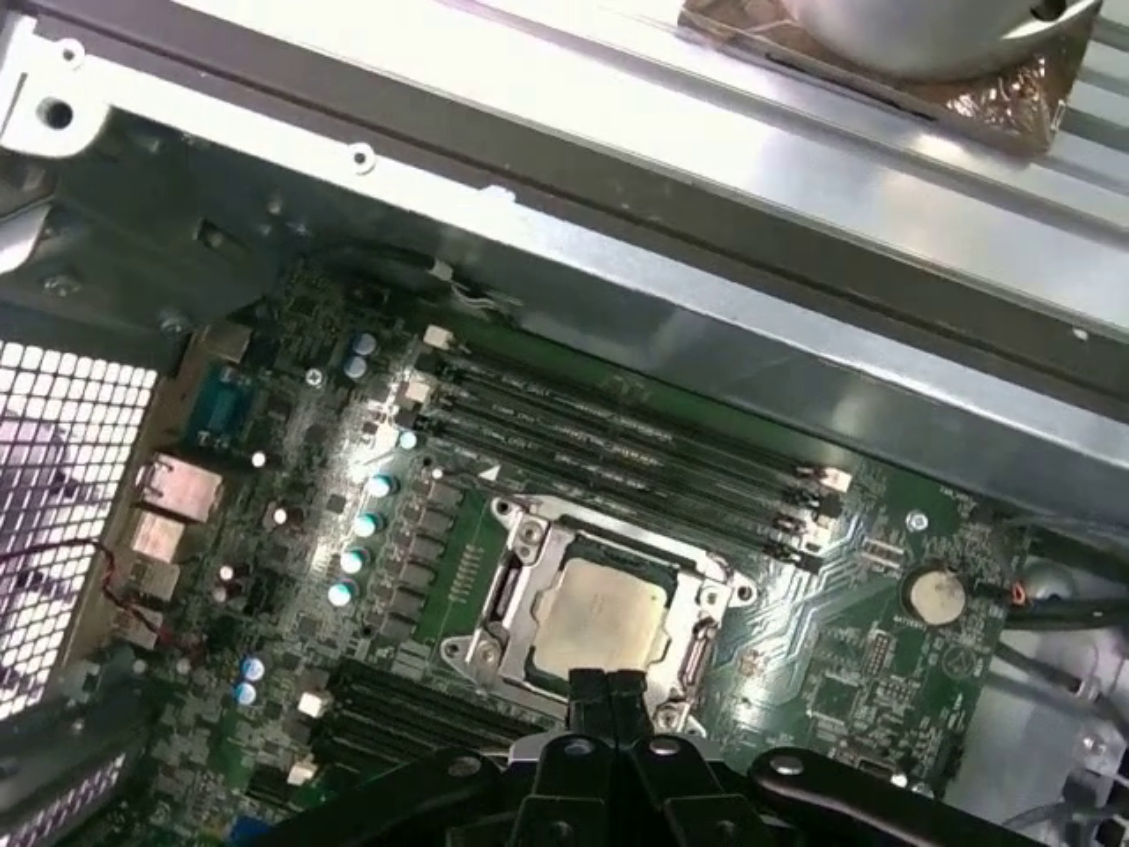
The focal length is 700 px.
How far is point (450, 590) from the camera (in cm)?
25.7
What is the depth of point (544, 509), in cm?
25.7
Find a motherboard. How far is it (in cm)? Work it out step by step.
Position in the image: (417, 510)
Opposite edges: (129, 546), (978, 690)
Apparent size = √((978 − 129)² + (690 − 546)²) = 861 px
Real size ≈ 30.5 cm
Depth = focal length × real size / apparent size = 700 × 30.5 / 861 = 24.8 cm
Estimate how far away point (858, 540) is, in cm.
25.8
